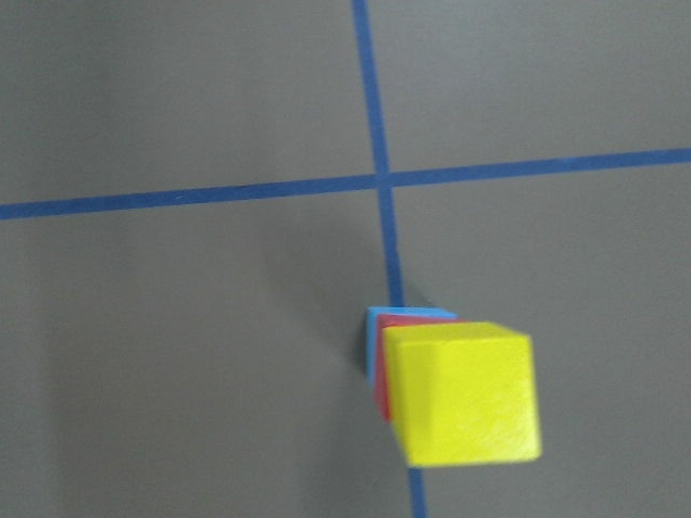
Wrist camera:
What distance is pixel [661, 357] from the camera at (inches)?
14.1
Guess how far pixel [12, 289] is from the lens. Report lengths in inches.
13.0
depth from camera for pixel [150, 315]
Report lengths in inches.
13.5
